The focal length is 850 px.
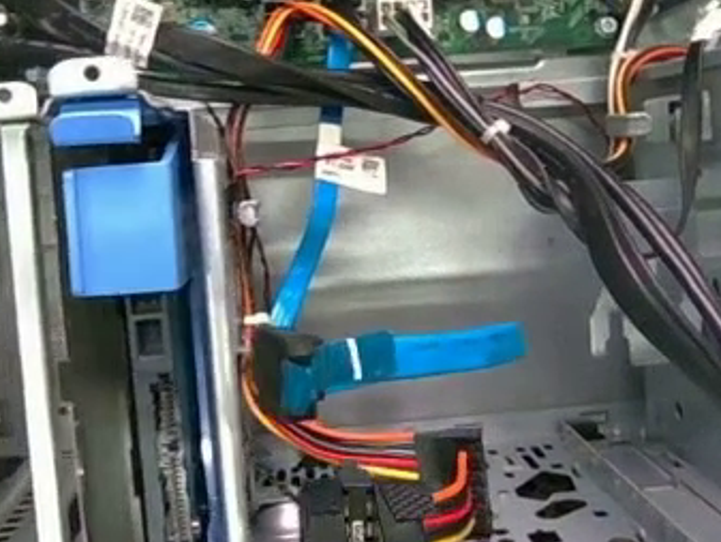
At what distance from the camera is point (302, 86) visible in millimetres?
252

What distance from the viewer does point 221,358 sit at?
185 mm

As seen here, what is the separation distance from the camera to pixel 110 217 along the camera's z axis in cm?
16.8

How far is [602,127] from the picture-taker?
0.32 m

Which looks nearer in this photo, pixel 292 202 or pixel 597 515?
pixel 597 515

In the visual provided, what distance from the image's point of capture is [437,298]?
33.9cm

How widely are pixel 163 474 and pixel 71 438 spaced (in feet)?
0.07

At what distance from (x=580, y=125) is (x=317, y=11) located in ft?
0.38

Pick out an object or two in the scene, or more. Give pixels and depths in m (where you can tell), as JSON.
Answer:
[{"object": "power plug", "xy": [450, 459], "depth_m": 0.197}, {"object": "blue data cable", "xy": [399, 354]}]

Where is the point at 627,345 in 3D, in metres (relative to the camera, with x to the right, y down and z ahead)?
(0.088, 0.024, 0.288)

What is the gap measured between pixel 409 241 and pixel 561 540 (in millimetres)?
125

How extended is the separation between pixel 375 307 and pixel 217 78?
0.416ft

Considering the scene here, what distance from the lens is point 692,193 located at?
0.828 ft

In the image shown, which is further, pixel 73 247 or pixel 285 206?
pixel 285 206

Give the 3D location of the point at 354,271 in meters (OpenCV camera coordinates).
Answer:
(-0.003, 0.000, 0.335)

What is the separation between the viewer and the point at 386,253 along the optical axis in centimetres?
33.5

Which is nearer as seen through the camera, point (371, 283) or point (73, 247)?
point (73, 247)

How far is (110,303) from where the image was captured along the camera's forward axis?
17.4 cm
